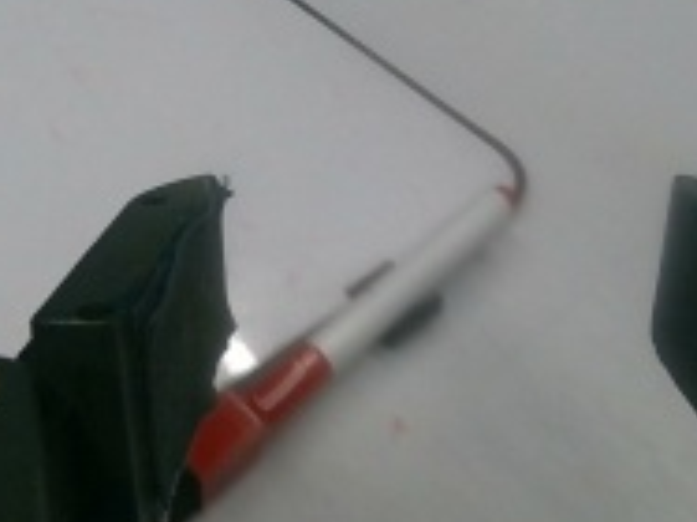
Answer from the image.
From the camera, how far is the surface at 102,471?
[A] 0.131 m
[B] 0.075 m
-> B
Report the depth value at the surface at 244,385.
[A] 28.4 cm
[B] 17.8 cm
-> B
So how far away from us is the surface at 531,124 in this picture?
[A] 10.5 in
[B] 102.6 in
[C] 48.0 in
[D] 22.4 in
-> A
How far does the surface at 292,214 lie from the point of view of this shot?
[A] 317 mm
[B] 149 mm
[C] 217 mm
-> C
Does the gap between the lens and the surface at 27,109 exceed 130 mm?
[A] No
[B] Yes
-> B
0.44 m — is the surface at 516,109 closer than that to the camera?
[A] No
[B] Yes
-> B
